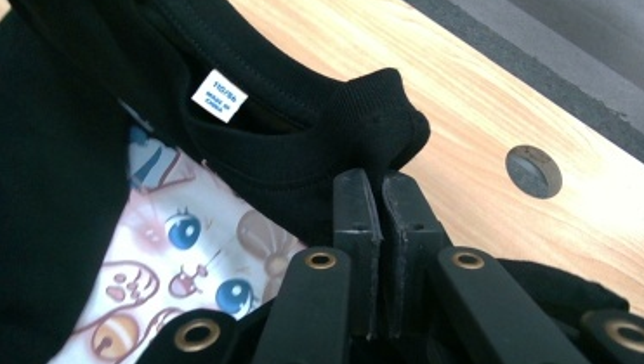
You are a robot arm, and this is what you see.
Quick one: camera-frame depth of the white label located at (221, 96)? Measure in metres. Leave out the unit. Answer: 0.123
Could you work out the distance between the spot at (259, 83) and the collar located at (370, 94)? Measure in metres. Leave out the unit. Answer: 0.038
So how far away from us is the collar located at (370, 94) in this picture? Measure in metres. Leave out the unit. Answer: 0.097
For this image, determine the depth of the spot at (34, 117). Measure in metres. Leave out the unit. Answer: 0.253
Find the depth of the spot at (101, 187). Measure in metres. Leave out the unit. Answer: 0.242
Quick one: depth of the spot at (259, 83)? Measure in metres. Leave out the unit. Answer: 0.116
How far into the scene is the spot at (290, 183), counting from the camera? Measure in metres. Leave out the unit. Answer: 0.110
